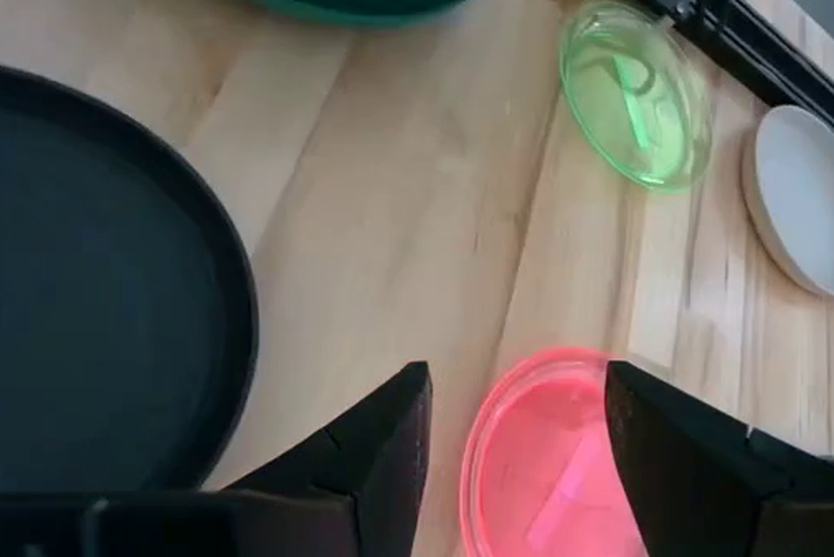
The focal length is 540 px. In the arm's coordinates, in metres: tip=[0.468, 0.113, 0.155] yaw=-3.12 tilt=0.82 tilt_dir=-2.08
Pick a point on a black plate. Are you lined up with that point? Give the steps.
Black plate: pixel (85, 286)
Going straight down, the gripper lands at: (326, 426)
Offset right in the image ~ -0.102 m
Offset up in the image ~ 0.048 m
Image right, in the arm's axes = (cos(yaw), sin(yaw)) = (cos(-3.12), sin(-3.12)) = (-1.000, -0.022)
Image up, in the arm's axes = (-sin(yaw), cos(yaw)) = (0.022, -1.000)
Move = offset right * image right + offset up * image up = -0.102 * (-1.000, -0.022) + 0.048 * (0.022, -1.000) = (0.103, -0.046) m
New position = tip + move = (0.468, 0.113) + (0.103, -0.046) = (0.571, 0.067) m
Length of the move = sqrt(0.103**2 + (-0.046)**2) = 0.113 m
Lined up (within 0.02 m)? 0.113 >= 0.02, so no
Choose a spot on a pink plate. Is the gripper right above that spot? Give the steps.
Pink plate: pixel (554, 470)
Going straight down, the gripper lands at: (326, 426)
Offset right in the image ~ 0.129 m
Offset up in the image ~ -0.019 m
Image right, in the arm's axes = (cos(yaw), sin(yaw)) = (cos(-3.12), sin(-3.12)) = (-1.000, -0.022)
Image up, in the arm's axes = (-sin(yaw), cos(yaw)) = (0.022, -1.000)
Move = offset right * image right + offset up * image up = 0.129 * (-1.000, -0.022) + (-0.019) * (0.022, -1.000) = (-0.129, 0.016) m
New position = tip + move = (0.468, 0.113) + (-0.129, 0.016) = (0.339, 0.129) m
Length of the move = sqrt((-0.129)**2 + 0.016**2) = 0.130 m
Lined up (within 0.02 m)? 0.130 >= 0.02, so no
